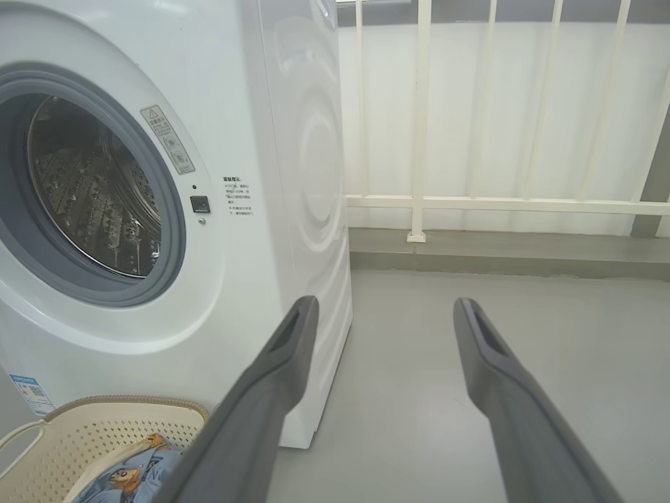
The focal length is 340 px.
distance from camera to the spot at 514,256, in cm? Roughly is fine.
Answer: 117
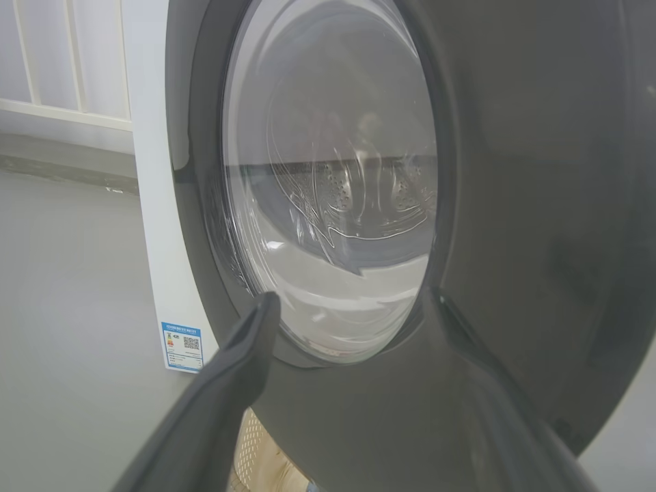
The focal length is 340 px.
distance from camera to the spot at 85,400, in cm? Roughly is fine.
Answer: 59
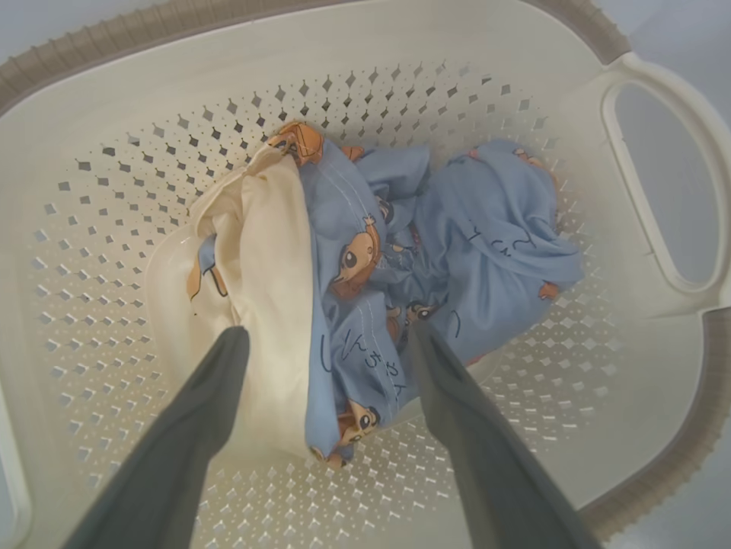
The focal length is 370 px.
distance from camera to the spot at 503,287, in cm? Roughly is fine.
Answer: 19
